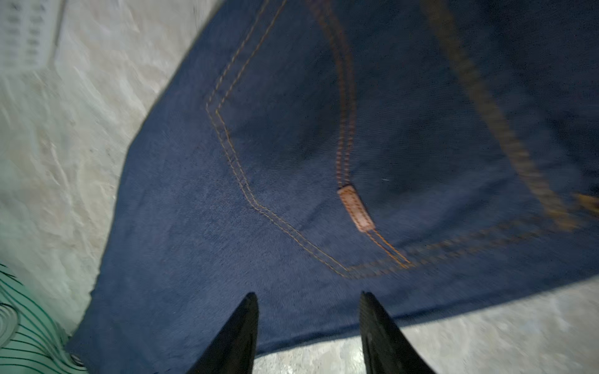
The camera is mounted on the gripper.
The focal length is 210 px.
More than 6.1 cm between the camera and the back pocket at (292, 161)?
Yes.
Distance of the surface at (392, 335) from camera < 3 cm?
No.
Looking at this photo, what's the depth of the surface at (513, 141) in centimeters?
10.1 cm.
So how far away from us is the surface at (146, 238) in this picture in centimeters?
25.0 cm.
